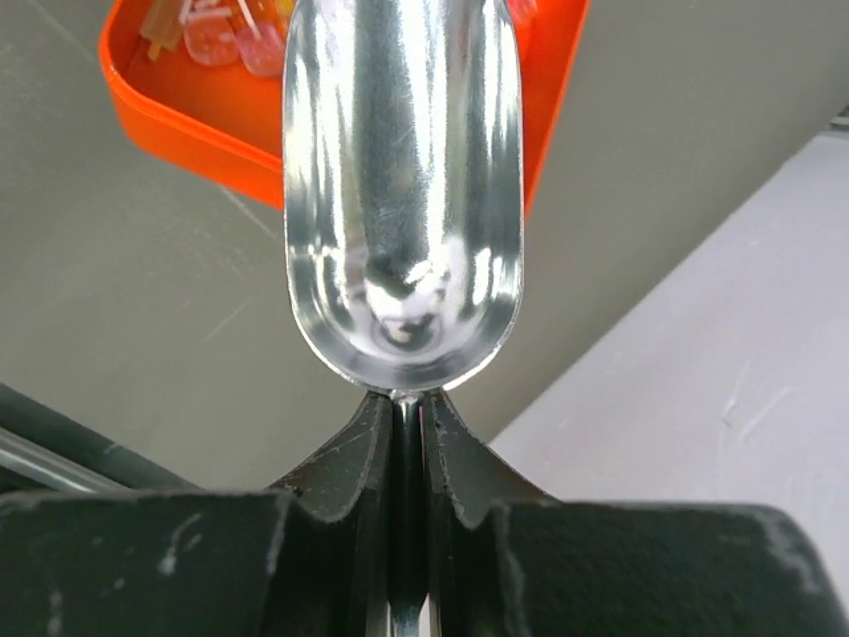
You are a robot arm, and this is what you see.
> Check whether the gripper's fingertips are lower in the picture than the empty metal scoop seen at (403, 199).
Yes
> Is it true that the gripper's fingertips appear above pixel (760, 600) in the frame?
Yes
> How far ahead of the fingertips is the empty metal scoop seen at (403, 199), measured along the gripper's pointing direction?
About 23 mm
